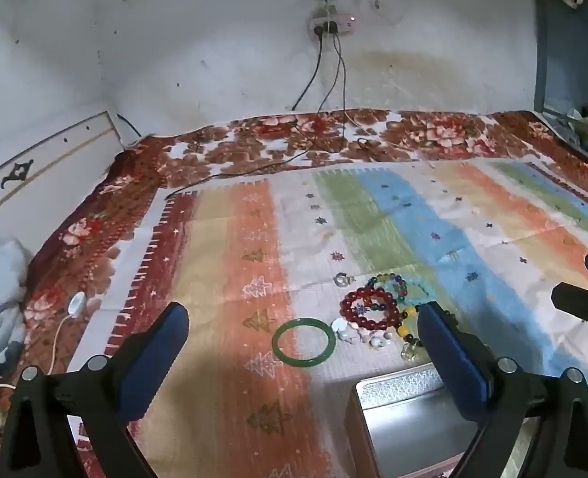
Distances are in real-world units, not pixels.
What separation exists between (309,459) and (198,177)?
2.477 ft

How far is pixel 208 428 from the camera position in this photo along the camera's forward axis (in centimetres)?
22.7

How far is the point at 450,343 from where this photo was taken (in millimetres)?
79

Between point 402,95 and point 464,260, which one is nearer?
point 464,260

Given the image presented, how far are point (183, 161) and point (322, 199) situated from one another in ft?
1.70

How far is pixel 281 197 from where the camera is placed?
2.117 ft

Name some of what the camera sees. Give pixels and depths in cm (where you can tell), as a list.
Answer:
- small clear ring (342,279)
- red bead bracelet (371,308)
- open silver tin (409,425): 21.6 cm
- green bangle (303,342)
- white corded switch (77,304): 35.8 cm

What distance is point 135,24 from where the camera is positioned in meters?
0.77

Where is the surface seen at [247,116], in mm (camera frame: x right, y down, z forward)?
(-194, -501, 1072)

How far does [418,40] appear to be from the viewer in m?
0.89

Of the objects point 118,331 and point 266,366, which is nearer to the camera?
point 266,366

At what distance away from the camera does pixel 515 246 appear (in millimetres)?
422

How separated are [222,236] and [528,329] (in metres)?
0.54

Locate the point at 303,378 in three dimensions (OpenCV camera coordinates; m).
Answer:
(0.009, 0.151, 0.278)

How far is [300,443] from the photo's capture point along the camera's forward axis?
0.21 meters

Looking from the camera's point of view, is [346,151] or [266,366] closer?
[266,366]

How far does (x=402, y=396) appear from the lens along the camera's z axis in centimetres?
23.0

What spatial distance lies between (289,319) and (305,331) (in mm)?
29
